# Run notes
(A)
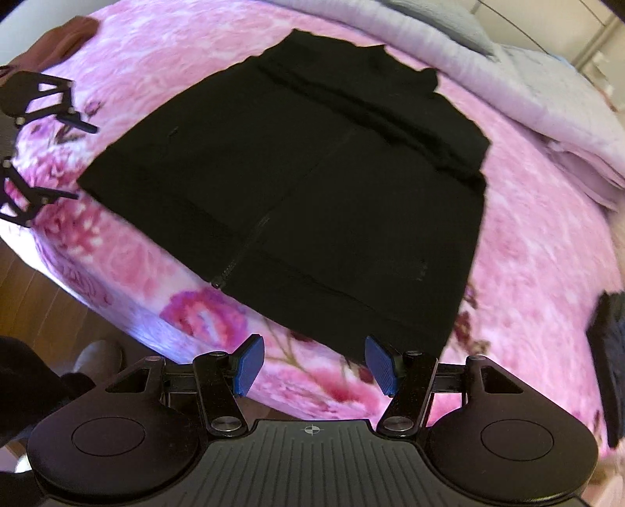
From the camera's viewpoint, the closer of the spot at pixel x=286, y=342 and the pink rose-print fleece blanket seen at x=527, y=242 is the spot at pixel x=286, y=342.
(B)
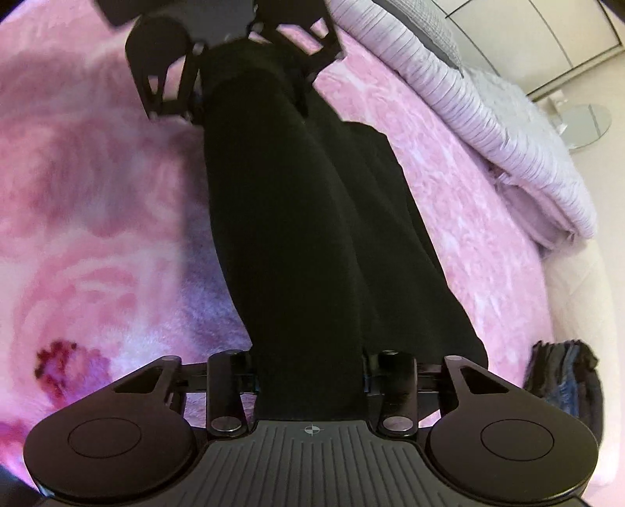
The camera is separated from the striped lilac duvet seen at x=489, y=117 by 553 millimetres.
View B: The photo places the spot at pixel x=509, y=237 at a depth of 640 millimetres.
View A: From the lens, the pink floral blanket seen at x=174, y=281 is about 267 millimetres away.
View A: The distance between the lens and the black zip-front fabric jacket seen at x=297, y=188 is 330 millimetres.
